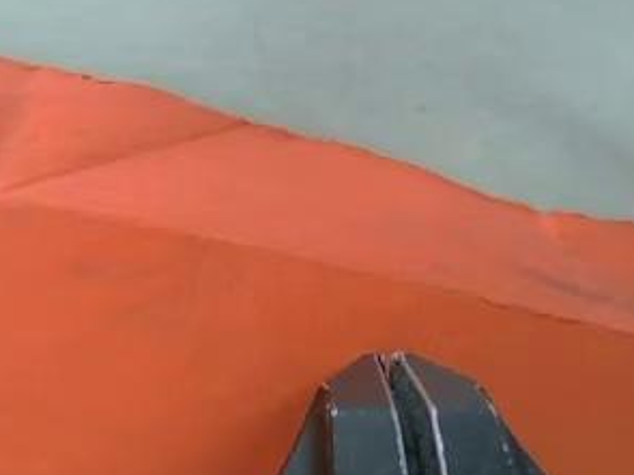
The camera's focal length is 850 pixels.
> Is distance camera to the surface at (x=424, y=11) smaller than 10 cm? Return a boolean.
false
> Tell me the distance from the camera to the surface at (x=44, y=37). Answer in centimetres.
around 15.3 cm
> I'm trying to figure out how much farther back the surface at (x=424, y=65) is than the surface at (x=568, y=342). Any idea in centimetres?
around 6.4 cm
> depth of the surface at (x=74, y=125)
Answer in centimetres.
around 12.6 cm
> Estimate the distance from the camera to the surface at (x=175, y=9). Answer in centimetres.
around 17.0 cm
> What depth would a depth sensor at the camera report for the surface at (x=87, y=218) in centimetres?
around 11.1 cm
